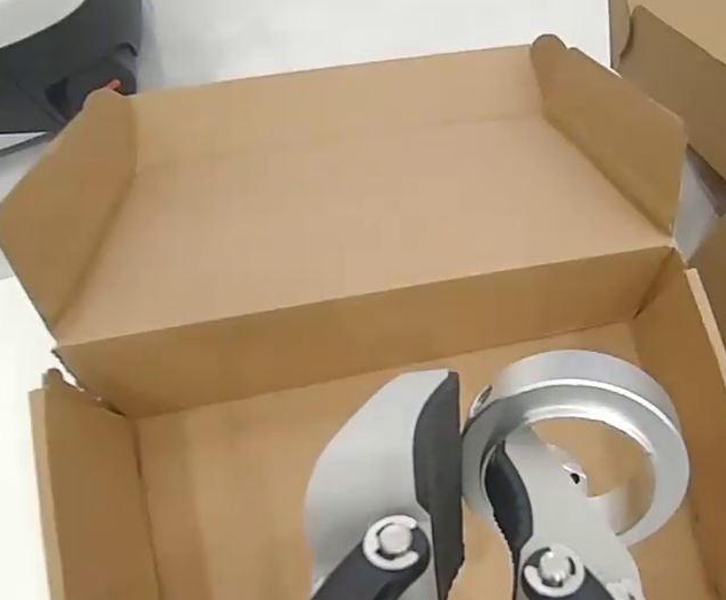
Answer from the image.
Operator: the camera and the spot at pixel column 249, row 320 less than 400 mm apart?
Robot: yes
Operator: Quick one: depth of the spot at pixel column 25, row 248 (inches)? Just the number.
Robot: 11.3
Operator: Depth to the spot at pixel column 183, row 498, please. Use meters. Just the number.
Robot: 0.302
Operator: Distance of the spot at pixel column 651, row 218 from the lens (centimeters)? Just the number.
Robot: 29.1
